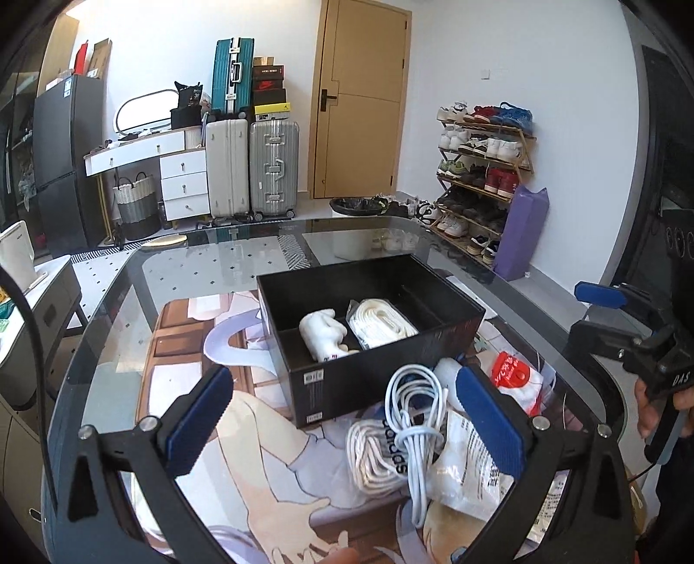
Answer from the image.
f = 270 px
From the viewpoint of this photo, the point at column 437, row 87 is 68.2 inches away.
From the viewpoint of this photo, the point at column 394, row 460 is 5.9 inches away.
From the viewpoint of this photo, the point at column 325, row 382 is 6.6 inches away.
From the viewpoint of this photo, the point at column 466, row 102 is 53.9 inches away.
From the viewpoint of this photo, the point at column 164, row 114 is 53.8 inches away.
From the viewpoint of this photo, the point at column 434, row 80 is 67.4 inches away.
